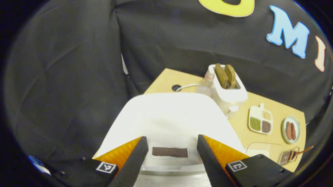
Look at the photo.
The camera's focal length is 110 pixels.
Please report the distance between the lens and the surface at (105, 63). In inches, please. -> around 26.5 in
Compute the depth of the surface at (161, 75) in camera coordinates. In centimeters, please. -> around 73.1 cm
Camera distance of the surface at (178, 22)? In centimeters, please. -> around 51.3 cm
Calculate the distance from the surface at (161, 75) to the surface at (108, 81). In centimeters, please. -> around 41.0 cm
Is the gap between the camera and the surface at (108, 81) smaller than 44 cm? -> no
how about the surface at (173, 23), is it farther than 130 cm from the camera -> no
